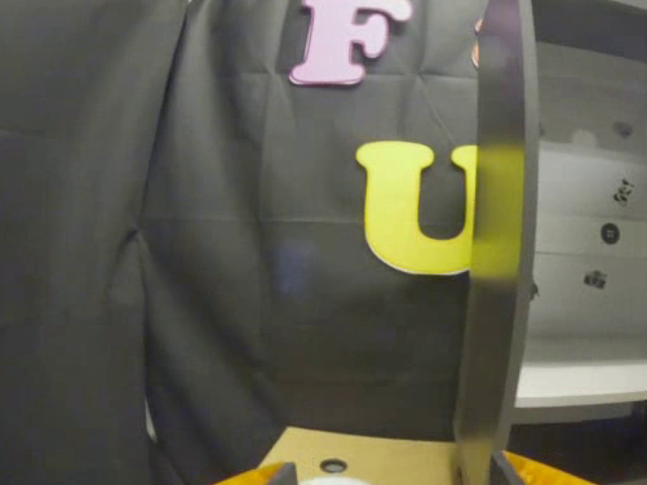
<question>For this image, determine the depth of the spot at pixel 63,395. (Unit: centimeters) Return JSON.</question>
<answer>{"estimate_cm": 66.3}</answer>
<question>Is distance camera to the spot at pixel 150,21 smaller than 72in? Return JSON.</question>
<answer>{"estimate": true}</answer>
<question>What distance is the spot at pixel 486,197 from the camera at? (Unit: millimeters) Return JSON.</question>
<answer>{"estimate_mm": 590}</answer>
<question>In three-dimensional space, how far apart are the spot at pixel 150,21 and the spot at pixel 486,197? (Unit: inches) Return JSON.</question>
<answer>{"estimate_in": 38.8}</answer>
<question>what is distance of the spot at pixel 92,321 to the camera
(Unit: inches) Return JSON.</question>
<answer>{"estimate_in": 29.9}</answer>
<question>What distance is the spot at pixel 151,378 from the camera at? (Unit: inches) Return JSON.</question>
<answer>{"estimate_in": 36.3}</answer>
